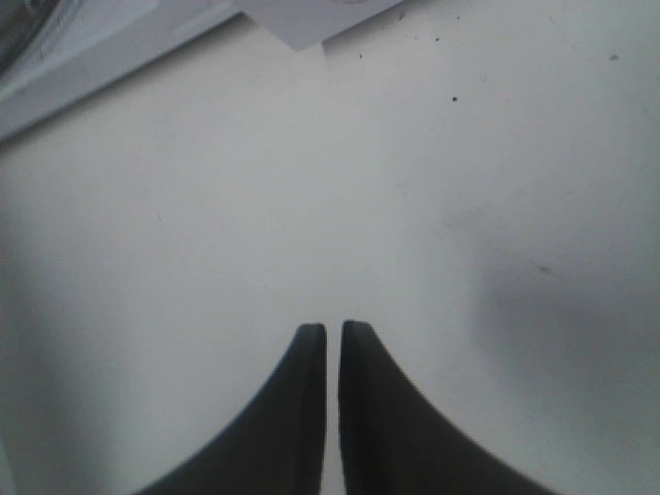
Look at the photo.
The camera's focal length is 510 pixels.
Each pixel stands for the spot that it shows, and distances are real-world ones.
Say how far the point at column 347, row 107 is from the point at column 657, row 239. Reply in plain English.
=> Roughly 128 mm.
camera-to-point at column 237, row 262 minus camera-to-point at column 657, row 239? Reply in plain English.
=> I'd say 77 mm.
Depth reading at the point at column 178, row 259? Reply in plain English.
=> Roughly 259 mm from the viewpoint.
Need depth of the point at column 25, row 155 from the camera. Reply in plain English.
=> Somewhere near 334 mm.
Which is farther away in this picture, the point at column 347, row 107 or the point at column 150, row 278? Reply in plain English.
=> My answer is the point at column 150, row 278.
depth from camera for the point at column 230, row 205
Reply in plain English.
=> It's 249 mm away.
